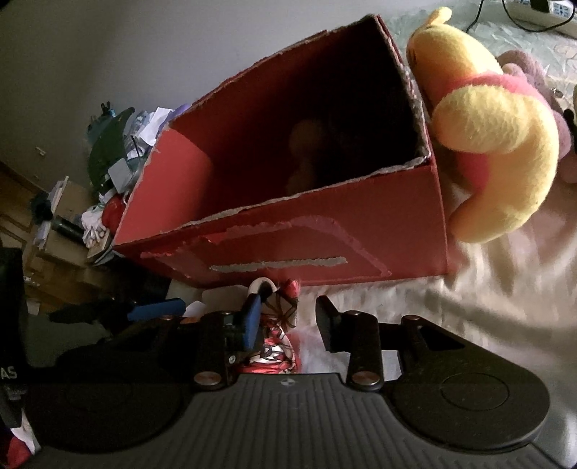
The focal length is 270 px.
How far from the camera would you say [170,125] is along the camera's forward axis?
329 millimetres

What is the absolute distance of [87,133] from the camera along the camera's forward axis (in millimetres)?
923

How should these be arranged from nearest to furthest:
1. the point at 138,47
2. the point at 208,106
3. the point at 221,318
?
the point at 221,318 → the point at 208,106 → the point at 138,47

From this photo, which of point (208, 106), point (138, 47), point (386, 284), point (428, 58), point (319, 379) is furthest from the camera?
point (138, 47)

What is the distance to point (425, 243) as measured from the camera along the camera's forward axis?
0.145 metres

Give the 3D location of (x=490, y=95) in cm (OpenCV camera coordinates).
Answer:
(9.4, -6.5, 8.6)

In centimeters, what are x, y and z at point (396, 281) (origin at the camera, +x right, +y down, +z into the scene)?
(8.7, 3.8, 20.3)

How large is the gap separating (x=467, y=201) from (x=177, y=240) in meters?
0.209

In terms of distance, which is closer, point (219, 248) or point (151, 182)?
point (219, 248)

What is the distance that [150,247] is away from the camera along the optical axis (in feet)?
0.690

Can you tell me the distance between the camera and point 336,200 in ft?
0.395

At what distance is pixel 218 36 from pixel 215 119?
1.400ft

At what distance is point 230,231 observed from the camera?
16.1 centimetres

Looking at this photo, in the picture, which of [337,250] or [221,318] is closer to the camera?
[221,318]

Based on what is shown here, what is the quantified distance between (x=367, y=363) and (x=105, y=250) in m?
0.881

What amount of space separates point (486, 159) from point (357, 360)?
0.132 m

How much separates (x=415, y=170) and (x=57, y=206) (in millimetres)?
1366

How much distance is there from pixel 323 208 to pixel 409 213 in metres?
0.043

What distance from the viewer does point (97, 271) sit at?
1021 millimetres

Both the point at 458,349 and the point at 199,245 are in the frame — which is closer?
the point at 458,349

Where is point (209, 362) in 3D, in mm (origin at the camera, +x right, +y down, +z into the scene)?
(-20, 33, 61)

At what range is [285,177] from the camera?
33.6cm

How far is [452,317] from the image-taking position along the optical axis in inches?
6.57
